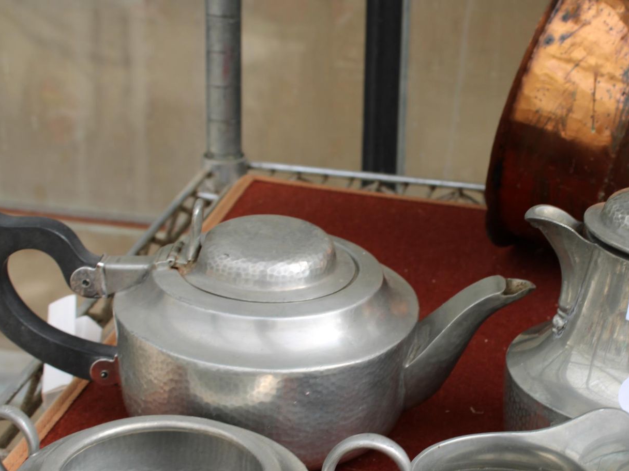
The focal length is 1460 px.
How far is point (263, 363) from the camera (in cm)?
71.7
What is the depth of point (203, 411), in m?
0.73
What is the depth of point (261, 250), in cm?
74.5
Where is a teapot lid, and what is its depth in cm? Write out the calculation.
Position in the image: (270, 261)
Edges: (189, 265), (355, 265)
Apparent size = 355 - 189 = 166 px
True size ≈ 8.5 cm
Depth = focal length × true size / apparent size = 1460 × 8.5 / 166 = 74.8 cm
